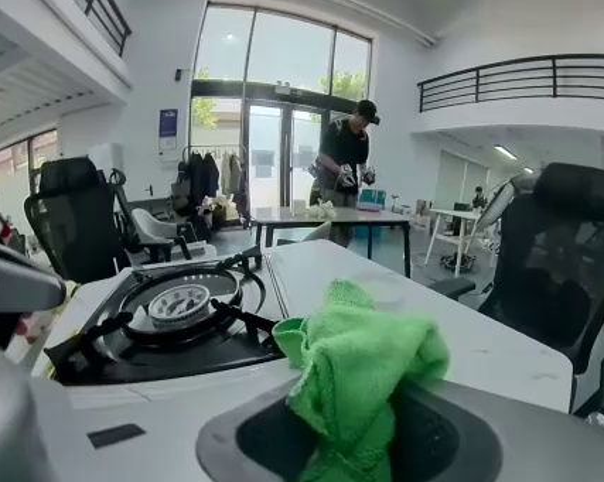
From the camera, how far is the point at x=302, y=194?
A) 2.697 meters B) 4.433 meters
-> B)
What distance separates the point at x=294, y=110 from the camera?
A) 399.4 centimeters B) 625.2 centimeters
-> A)
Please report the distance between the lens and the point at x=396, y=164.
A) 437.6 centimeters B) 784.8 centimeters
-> A)
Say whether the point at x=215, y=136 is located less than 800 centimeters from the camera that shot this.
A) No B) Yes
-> B)
